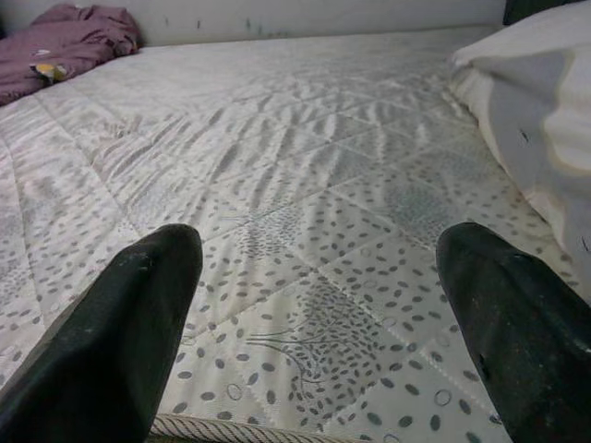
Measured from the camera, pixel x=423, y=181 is 16.8 in away.
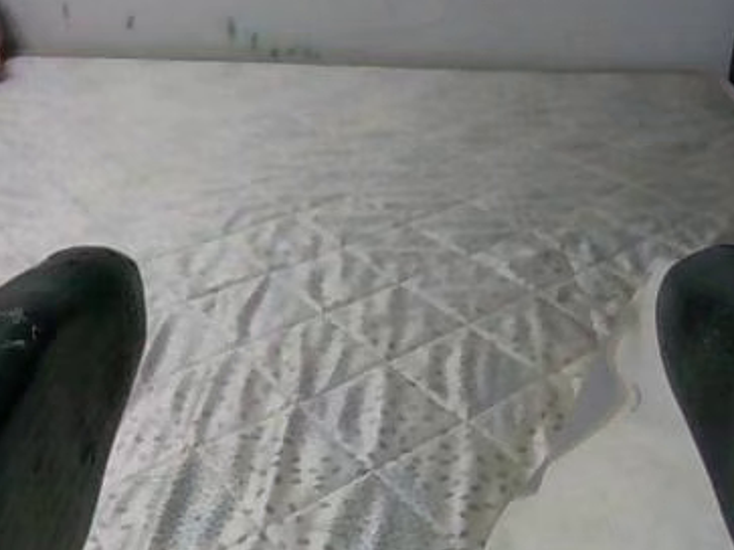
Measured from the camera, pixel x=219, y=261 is 33.6 in away.
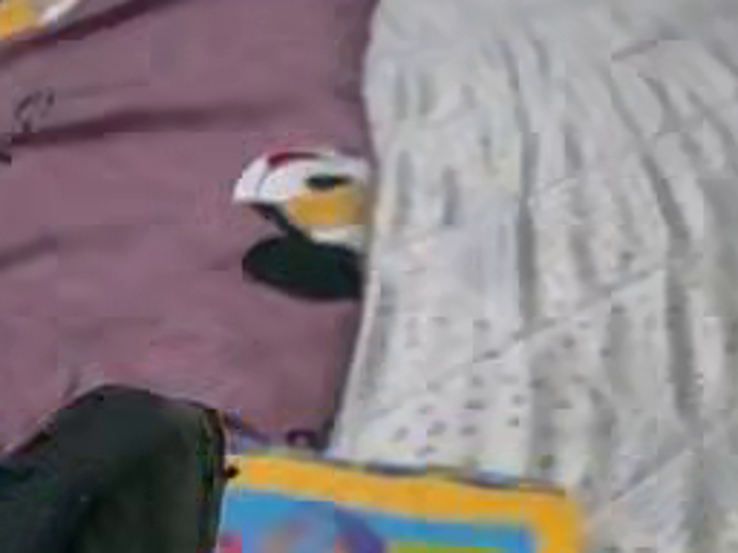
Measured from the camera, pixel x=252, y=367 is 18.5 in away.
